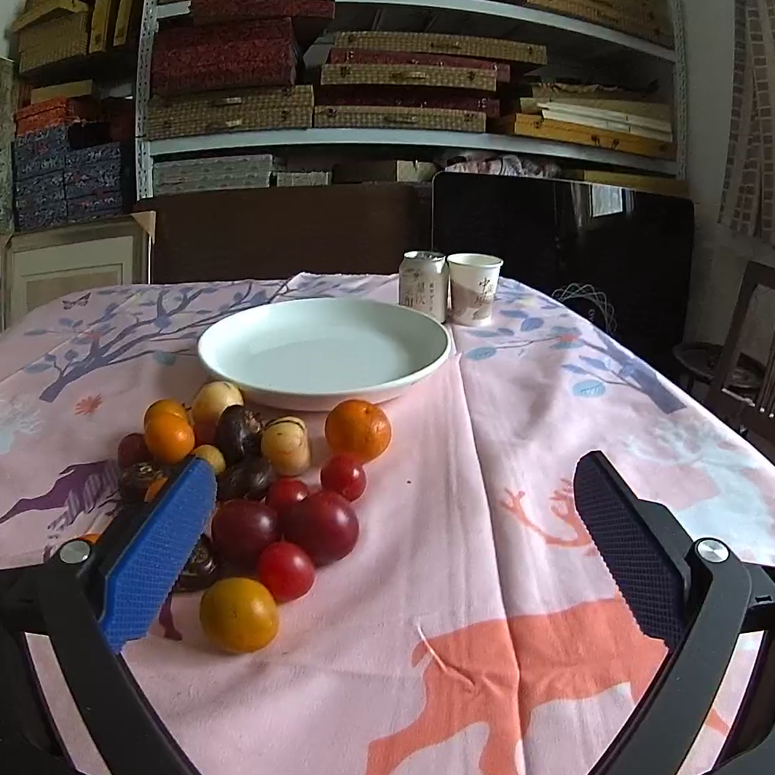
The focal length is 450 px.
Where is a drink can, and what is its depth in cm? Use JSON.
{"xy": [423, 277], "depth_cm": 55.7}
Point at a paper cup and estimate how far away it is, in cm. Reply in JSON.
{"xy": [472, 273], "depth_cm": 55.2}
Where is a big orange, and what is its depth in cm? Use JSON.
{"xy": [358, 427], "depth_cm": 30.1}
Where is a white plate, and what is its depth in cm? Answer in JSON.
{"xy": [310, 352], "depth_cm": 48.2}
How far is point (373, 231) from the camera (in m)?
1.310
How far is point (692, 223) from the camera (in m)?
1.305
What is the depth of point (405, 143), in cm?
128.2
